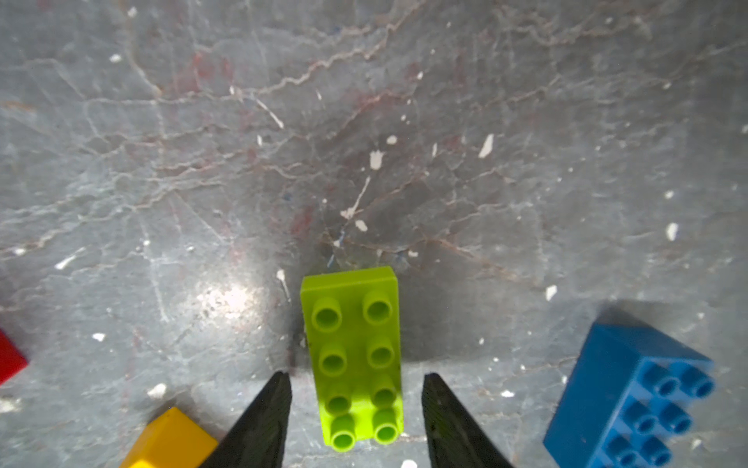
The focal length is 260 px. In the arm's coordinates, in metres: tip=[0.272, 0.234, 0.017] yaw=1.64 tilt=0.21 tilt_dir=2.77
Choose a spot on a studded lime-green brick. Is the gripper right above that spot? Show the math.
Studded lime-green brick: at (353, 325)
Going straight down, the gripper lands at: (363, 384)
Gap right in the picture ≈ -0.004 m
Gap up in the picture ≈ 0.027 m
Picture right, in the arm's axes = (cos(yaw), sin(yaw)) = (cos(1.64), sin(1.64)) = (-0.069, 0.998)
Picture up, in the arm's axes = (-sin(yaw), cos(yaw)) = (-0.998, -0.069)
Move = gap right · picture right + gap up · picture up = -0.004 · (-0.069, 0.998) + 0.027 · (-0.998, -0.069) = (-0.027, -0.006) m
Target = tip + move = (0.272, 0.234) + (-0.027, -0.006) = (0.245, 0.228) m
Length of the move = √((-0.027)² + (-0.006)²) = 0.028 m
Lined up (within 0.02 m)? 0.028 ≥ 0.02, so no
